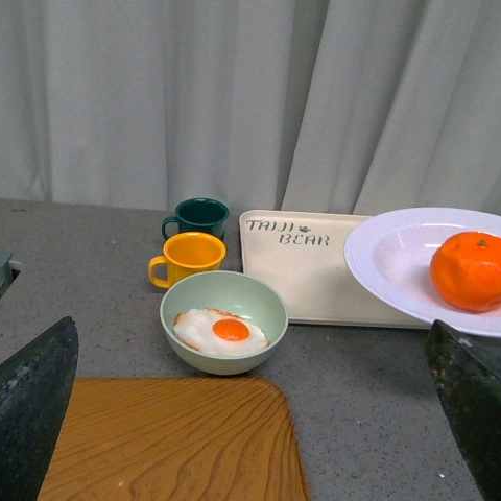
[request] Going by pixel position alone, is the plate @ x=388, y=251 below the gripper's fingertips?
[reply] no
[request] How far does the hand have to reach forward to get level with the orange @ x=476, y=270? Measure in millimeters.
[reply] ~260 millimeters
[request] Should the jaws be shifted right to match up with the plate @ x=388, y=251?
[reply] yes
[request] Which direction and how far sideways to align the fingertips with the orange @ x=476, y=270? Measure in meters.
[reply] right by 0.248 meters
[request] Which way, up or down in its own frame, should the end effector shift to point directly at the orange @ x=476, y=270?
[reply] down
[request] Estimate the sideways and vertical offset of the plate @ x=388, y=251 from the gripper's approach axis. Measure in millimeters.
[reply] right by 197 millimeters and down by 167 millimeters
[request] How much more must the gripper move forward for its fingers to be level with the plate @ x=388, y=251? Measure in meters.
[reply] ~0.340 meters
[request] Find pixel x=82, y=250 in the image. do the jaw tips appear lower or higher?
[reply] lower
